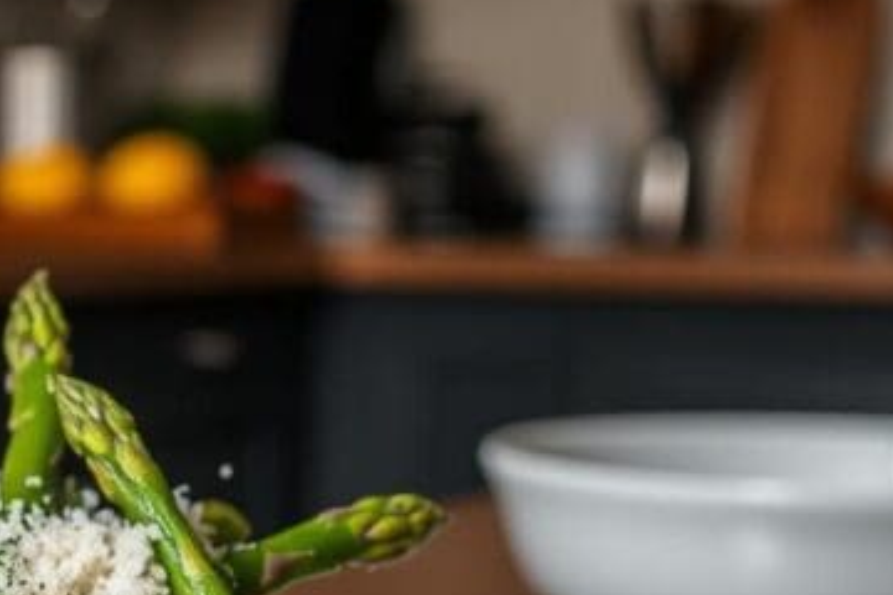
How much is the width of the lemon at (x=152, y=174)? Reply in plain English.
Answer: The physical width of the lemon at (x=152, y=174) comes out to 6 centimeters.
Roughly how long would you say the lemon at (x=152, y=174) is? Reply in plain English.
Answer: Along its longest axis, the lemon at (x=152, y=174) measures 8 centimeters.
